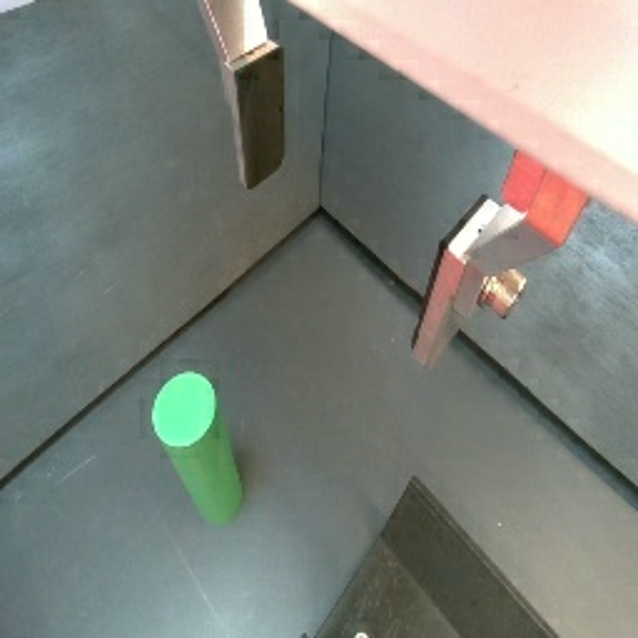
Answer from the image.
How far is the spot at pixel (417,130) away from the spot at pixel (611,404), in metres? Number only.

0.209

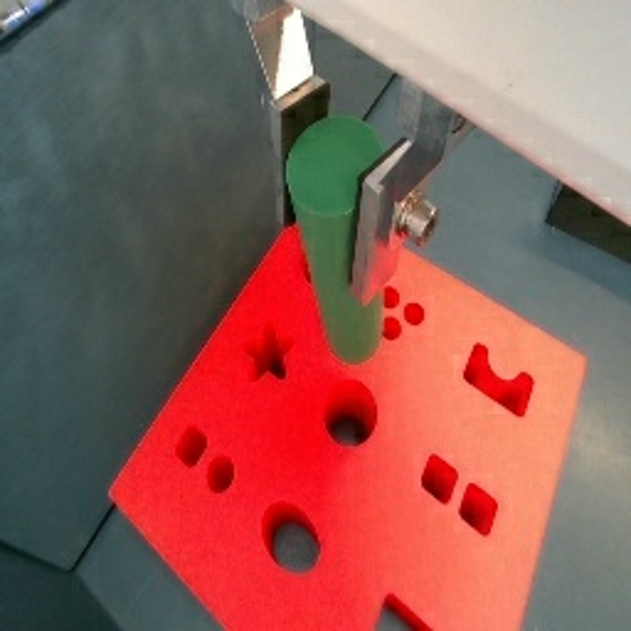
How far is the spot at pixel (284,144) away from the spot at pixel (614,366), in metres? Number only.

0.322

